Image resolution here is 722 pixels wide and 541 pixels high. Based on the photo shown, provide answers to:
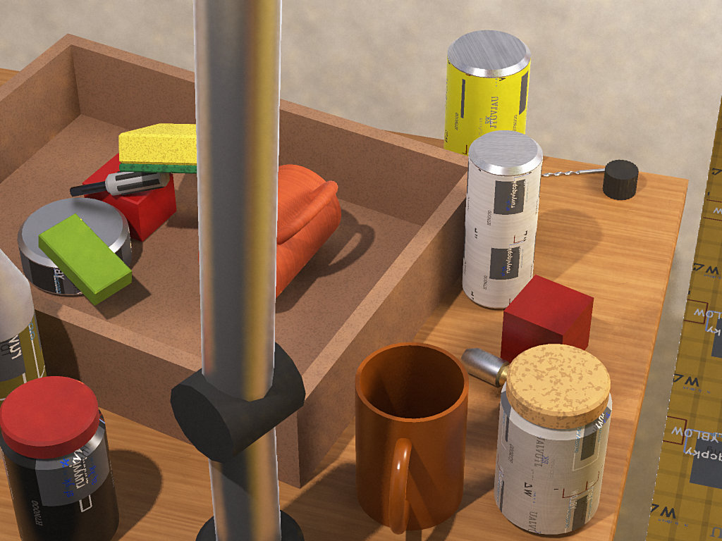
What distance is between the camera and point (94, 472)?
98.8 centimetres

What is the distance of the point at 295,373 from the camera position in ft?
2.983

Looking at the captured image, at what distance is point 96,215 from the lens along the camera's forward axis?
4.075 feet

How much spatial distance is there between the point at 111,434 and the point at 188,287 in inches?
6.25

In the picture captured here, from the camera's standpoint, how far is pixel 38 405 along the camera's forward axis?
981 millimetres

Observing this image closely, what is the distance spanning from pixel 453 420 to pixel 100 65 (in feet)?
1.735

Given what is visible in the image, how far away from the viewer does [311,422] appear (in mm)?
1058

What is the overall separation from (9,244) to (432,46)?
58.6 cm

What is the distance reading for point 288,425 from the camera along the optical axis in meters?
1.042

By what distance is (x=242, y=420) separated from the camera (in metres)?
0.886

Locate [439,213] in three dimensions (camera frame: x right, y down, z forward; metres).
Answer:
(0.058, -0.042, 1.182)

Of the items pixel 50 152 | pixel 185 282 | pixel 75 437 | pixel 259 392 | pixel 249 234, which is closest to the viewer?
pixel 249 234

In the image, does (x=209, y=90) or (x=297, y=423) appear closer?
(x=209, y=90)

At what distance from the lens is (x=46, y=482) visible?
38.37 inches

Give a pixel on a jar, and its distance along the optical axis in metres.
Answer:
[552, 439], 0.981 metres

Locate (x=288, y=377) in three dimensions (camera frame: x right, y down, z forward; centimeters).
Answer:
(-4.1, 6.0, 90.6)

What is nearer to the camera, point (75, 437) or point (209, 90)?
point (209, 90)

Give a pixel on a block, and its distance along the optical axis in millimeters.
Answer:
(84,258), 1181 millimeters

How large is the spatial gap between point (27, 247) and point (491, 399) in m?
0.369
